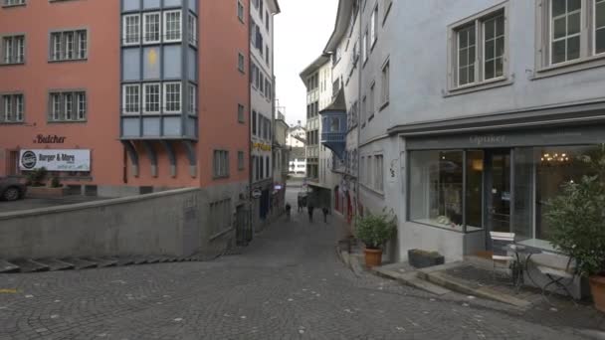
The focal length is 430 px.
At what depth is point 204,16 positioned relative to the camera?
1944cm

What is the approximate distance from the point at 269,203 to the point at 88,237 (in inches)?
994

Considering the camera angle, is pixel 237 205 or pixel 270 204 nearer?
pixel 237 205

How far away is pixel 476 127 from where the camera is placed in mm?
9227

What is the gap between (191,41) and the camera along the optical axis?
1842 cm

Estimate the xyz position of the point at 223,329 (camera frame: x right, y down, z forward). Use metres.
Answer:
(-0.98, 1.97, 5.30)

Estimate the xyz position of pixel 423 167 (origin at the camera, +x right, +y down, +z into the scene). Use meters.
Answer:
(3.23, -0.07, 11.48)

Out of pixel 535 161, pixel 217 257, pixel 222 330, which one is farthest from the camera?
pixel 217 257

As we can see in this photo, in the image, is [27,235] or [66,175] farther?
[66,175]

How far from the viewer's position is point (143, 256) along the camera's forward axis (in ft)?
43.4

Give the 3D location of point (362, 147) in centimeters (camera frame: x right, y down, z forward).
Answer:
(290, -108, 2066)

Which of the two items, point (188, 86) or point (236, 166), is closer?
point (188, 86)

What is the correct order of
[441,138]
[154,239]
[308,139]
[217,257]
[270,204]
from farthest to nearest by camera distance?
[308,139]
[270,204]
[217,257]
[154,239]
[441,138]

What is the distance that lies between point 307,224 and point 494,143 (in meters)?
29.5

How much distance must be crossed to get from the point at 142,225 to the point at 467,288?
10398 millimetres

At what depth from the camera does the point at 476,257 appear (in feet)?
30.6

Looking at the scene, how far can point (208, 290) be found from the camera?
7.61 m

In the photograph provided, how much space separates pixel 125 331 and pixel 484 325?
4.49 m

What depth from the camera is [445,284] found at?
783cm

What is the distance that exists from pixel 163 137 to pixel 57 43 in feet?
25.3

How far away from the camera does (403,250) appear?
39.1ft

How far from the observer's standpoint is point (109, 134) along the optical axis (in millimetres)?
19531

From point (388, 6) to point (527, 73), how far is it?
6.27 meters
